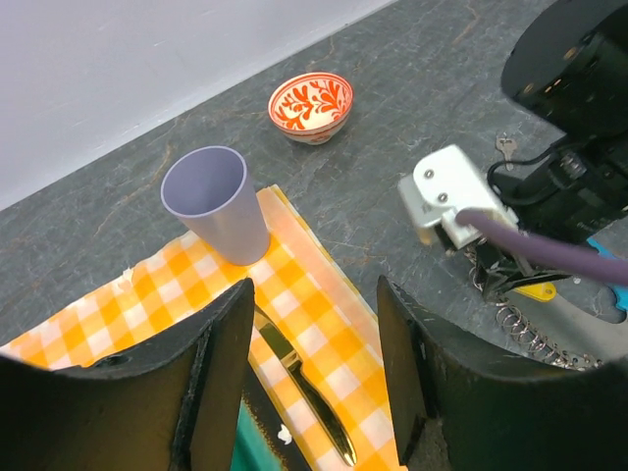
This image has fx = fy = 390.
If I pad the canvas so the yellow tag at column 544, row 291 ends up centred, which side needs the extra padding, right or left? right
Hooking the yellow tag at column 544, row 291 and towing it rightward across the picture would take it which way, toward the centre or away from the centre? away from the centre
